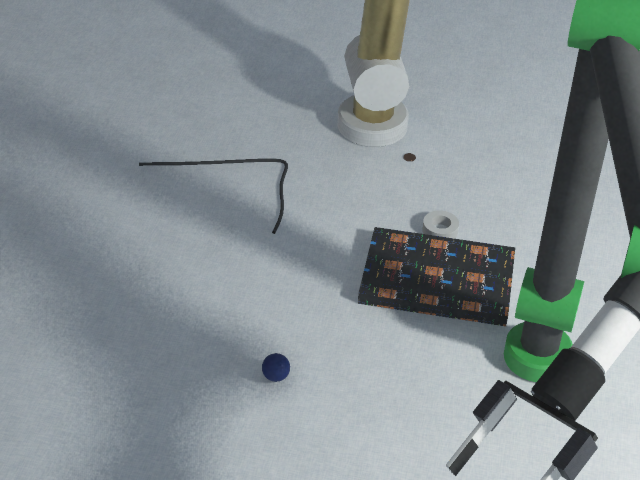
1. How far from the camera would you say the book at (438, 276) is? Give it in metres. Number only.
1.79
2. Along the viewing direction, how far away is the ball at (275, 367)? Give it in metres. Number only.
1.63
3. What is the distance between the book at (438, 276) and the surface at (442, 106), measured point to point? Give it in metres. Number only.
0.48
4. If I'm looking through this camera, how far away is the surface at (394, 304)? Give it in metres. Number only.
1.76
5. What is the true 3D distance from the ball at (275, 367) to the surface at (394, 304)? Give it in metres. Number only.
0.23
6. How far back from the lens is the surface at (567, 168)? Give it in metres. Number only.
1.44
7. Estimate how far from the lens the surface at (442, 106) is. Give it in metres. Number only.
2.16
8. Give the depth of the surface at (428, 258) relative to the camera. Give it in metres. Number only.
1.82
